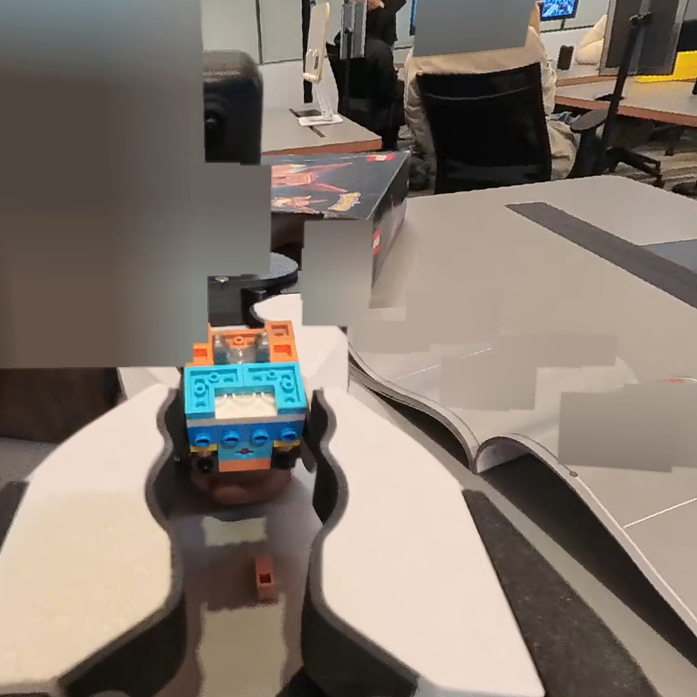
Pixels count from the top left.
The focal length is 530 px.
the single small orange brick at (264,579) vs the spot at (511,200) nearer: The single small orange brick at (264,579).
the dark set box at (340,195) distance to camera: 0.534 m.
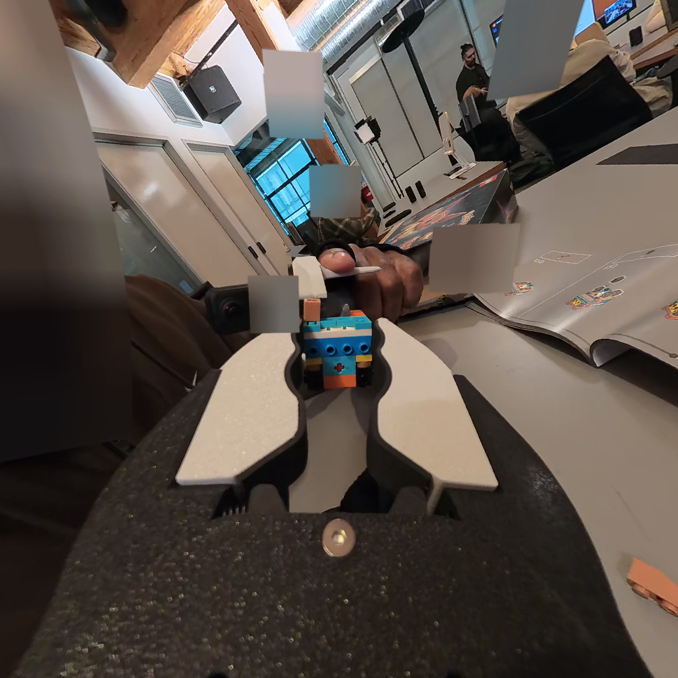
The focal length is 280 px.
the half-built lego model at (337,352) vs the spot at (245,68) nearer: The half-built lego model at (337,352).
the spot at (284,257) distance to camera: 4.000 m.
